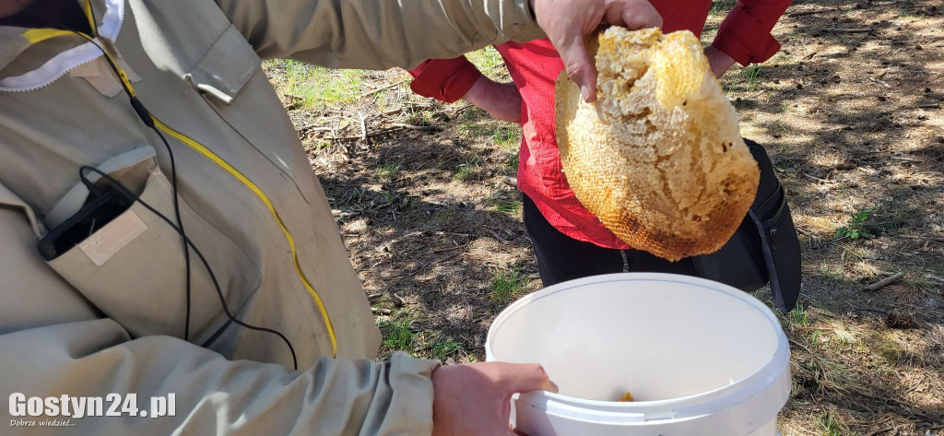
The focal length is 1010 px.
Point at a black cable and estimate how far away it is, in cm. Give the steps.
Pixel: (192, 246)
Endpoints: (82, 165), (298, 361)
Size in pixels = sqrt((298 - 82)**2 + (361 - 165)**2) = 292 px
True size ~ 27.9 cm
Distance from the camera = focal length * true size / size in pixels = 1010 * 27.9 / 292 = 96.5 cm
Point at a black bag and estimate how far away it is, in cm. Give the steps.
Pixel: (760, 243)
Endpoints: (756, 288), (765, 151)
Size in pixels = sqrt((765 - 756)**2 + (288 - 151)**2) = 137 px
True size ~ 19.6 cm
Distance from the camera = focal length * true size / size in pixels = 1010 * 19.6 / 137 = 144.5 cm
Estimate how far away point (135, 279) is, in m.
0.971
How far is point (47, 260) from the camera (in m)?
0.903
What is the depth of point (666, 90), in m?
1.002
